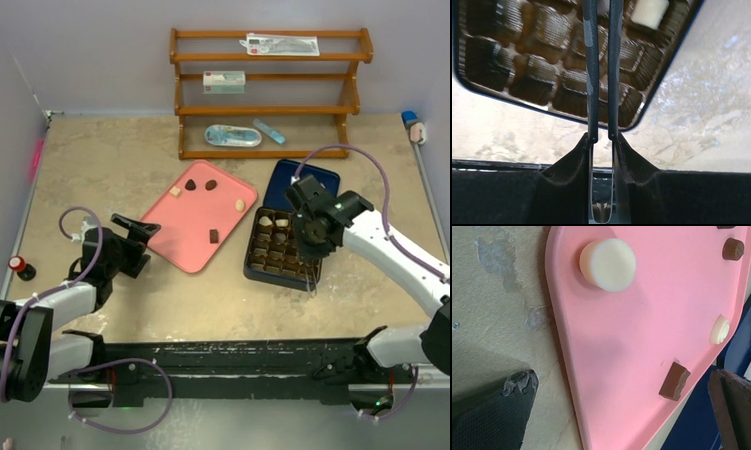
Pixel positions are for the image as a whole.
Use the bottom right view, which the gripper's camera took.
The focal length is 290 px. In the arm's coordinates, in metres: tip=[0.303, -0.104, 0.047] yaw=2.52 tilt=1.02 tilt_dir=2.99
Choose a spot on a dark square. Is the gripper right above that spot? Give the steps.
Dark square: pixel (674, 381)
Where the gripper would land: (573, 353)
Offset right in the image ≈ 0.117 m
Offset up in the image ≈ -0.084 m
Image right, in the arm's axes = (cos(yaw), sin(yaw)) = (cos(2.52), sin(2.52)) = (-0.813, 0.582)
Image up, in the arm's axes = (-sin(yaw), cos(yaw)) = (-0.582, -0.813)
Move = offset right × image right + offset up × image up = 0.117 × (-0.813, 0.582) + (-0.084) × (-0.582, -0.813) = (-0.046, 0.136) m
New position = tip + move = (0.303, -0.104) + (-0.046, 0.136) = (0.257, 0.032) m
Distance to move = √((-0.046)² + 0.136²) = 0.144 m
Lined up (within 0.02 m)? 0.144 ≥ 0.02, so no
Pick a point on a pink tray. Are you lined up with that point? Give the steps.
Pink tray: pixel (649, 317)
Where the gripper would land: (573, 353)
Offset right in the image ≈ 0.079 m
Offset up in the image ≈ -0.005 m (measured parallel to the ground, though from here the point appears above the landing spot)
Image right, in the arm's axes = (cos(yaw), sin(yaw)) = (cos(2.52), sin(2.52)) = (-0.813, 0.582)
Image up, in the arm's axes = (-sin(yaw), cos(yaw)) = (-0.582, -0.813)
Move = offset right × image right + offset up × image up = 0.079 × (-0.813, 0.582) + (-0.005) × (-0.582, -0.813) = (-0.061, 0.050) m
New position = tip + move = (0.303, -0.104) + (-0.061, 0.050) = (0.242, -0.054) m
Distance to move = √((-0.061)² + 0.050²) = 0.079 m
Lined up (within 0.02 m)? 0.079 ≥ 0.02, so no
